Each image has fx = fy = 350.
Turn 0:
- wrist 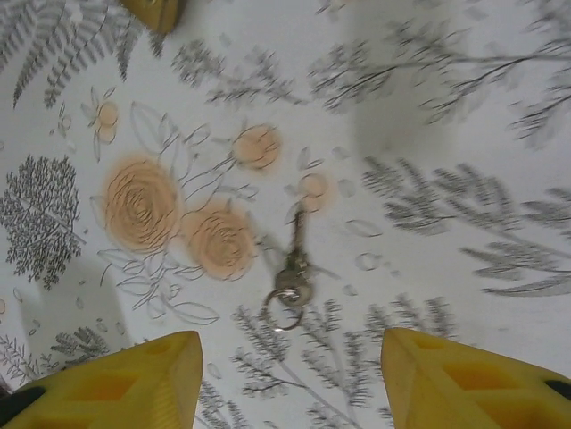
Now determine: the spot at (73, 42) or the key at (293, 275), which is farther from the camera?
the spot at (73, 42)
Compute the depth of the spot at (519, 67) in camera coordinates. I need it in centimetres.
10.3 centimeters
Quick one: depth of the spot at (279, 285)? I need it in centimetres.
12.8 centimeters
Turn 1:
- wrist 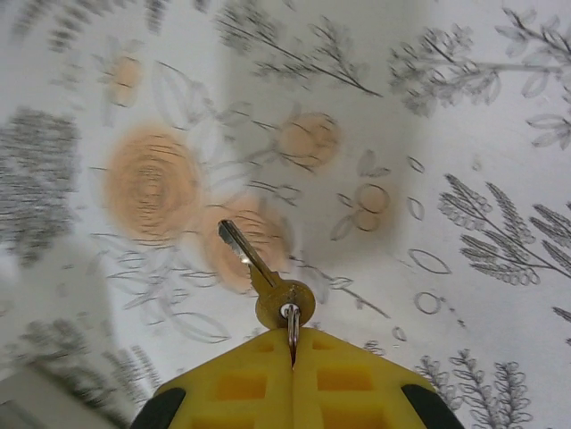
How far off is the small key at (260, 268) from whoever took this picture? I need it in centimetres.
9.2 centimeters
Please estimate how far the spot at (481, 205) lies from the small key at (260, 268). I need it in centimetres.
6.1 centimeters
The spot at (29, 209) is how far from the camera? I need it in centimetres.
13.8 centimeters
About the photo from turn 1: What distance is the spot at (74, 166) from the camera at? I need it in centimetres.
13.1 centimeters
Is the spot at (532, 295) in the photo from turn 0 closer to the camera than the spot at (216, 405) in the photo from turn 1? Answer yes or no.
no
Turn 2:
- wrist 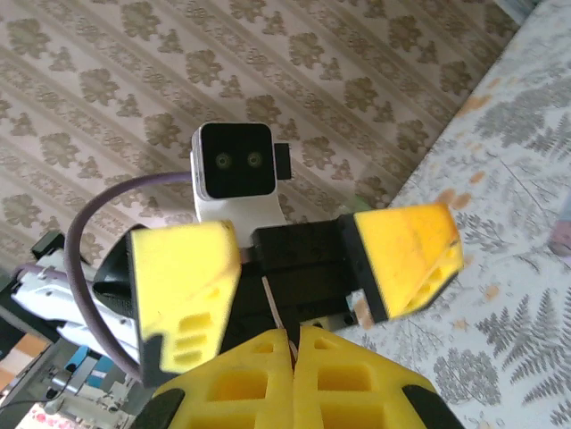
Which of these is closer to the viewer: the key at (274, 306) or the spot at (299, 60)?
the key at (274, 306)
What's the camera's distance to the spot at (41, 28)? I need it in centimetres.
62.8 centimeters
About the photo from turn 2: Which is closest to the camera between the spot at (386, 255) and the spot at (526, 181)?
the spot at (386, 255)
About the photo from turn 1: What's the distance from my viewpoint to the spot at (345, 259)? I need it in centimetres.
10.1 centimeters
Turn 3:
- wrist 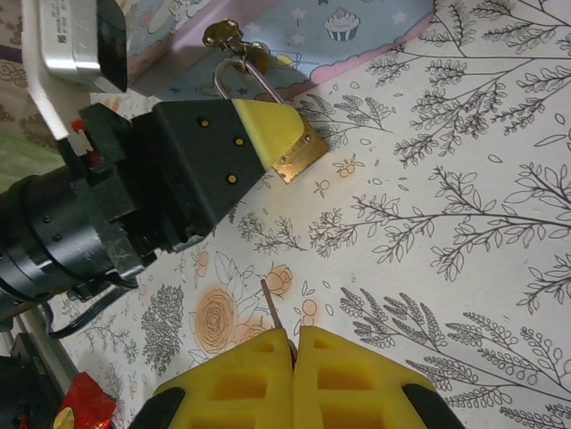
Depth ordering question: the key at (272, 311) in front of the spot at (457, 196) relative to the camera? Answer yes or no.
no
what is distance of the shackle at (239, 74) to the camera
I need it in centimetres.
18.8 centimeters
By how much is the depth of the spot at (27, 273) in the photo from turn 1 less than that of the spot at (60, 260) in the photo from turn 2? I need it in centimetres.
23.1 centimeters
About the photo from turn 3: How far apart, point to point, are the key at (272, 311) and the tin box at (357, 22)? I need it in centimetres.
15.2 centimeters
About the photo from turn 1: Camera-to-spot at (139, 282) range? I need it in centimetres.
12.2 centimeters
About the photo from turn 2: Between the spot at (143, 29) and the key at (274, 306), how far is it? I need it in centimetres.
66.5 centimeters
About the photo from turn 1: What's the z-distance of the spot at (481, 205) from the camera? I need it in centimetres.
9.1 centimeters
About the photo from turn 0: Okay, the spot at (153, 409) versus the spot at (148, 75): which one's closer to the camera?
the spot at (153, 409)
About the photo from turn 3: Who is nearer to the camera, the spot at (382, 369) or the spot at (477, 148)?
the spot at (382, 369)
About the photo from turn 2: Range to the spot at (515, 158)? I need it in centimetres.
41.9 centimeters
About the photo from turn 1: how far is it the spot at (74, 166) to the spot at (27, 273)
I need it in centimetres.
4.8 centimeters
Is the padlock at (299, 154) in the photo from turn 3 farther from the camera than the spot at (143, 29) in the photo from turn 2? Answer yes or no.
no
